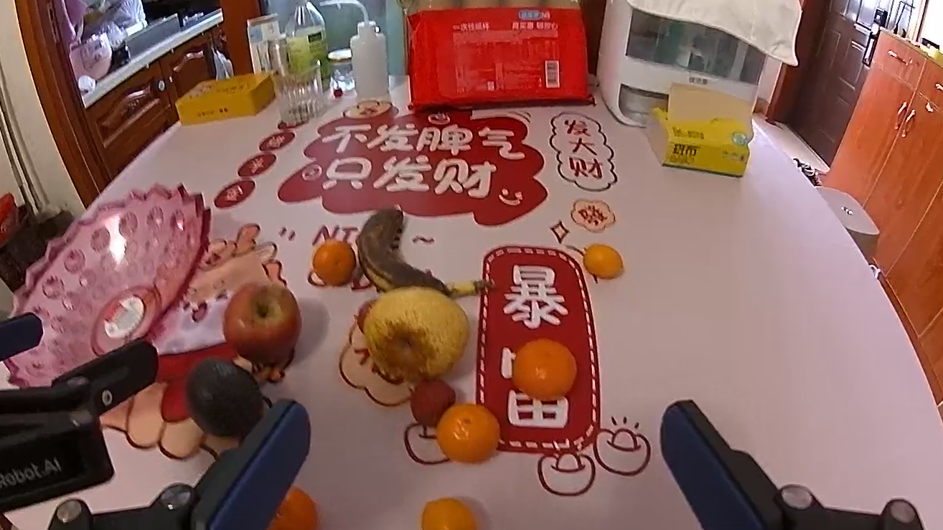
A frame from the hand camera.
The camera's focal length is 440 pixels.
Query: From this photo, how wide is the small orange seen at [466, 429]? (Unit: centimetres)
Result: About 4.0 centimetres.
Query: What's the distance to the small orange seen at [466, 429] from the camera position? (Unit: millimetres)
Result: About 260 millimetres.
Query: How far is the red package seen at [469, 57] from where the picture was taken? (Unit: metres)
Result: About 0.592 metres.
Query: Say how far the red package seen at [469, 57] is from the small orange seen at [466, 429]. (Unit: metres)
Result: About 0.536 metres.
